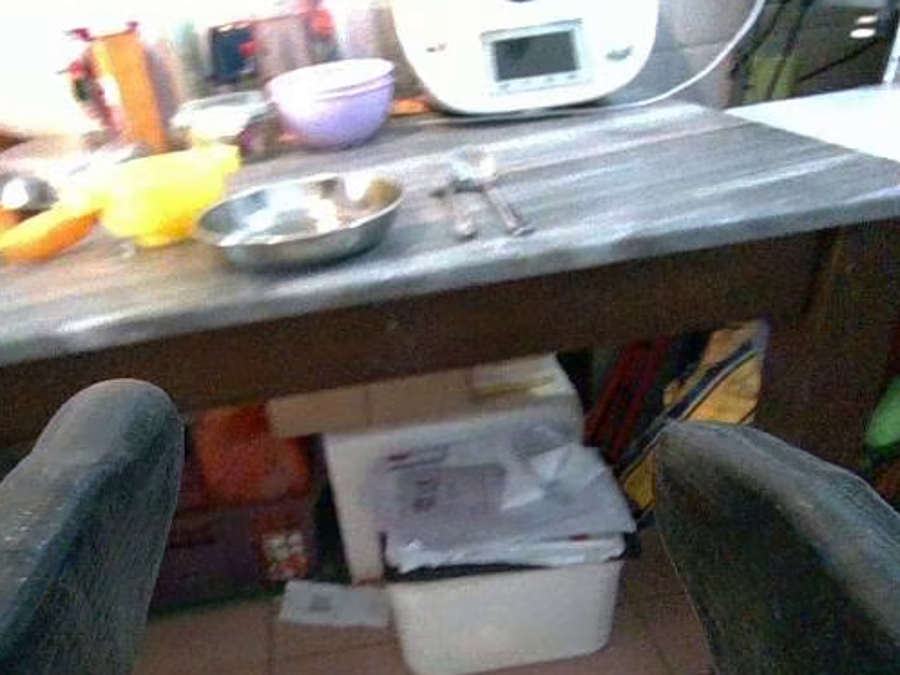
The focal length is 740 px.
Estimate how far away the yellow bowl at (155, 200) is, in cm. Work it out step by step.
Physical size ≈ 10.1 cm
Edges: (101, 211), (224, 187)
Size in the image = √((224 - 101)² + (211 - 187)²) = 125 px
Depth = focal length × physical size / size in the image = 740 × 10.1 / 125 = 59.8 cm
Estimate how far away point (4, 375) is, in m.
0.52
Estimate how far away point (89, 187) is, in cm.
58.6
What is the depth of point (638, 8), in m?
0.83
